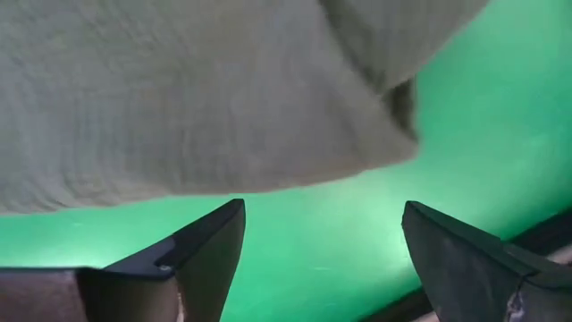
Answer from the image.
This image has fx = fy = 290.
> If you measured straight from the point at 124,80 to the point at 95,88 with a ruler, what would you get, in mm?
13 millimeters
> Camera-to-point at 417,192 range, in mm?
131 millimeters
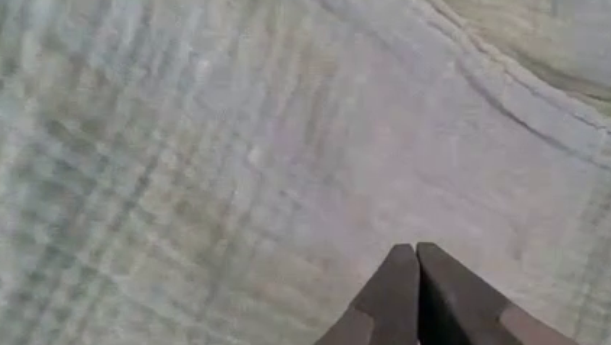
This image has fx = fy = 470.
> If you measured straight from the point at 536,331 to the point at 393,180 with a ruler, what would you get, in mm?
94 millimeters
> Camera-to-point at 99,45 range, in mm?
132 millimeters
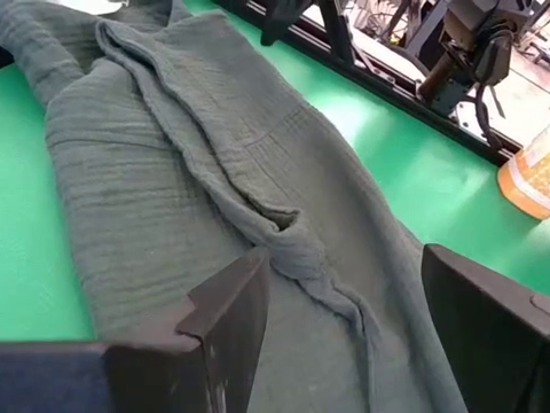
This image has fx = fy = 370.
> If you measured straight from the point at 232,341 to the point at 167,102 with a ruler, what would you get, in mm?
213 millimeters
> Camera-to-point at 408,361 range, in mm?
223 millimeters
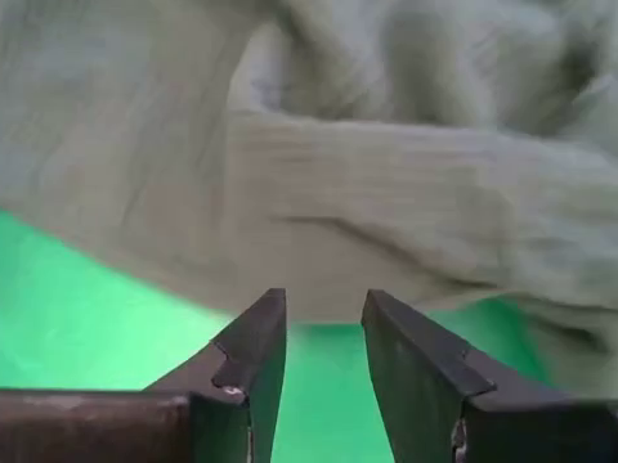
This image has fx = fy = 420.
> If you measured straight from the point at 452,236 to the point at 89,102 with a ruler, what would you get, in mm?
158 millimeters
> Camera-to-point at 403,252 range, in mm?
141 millimeters
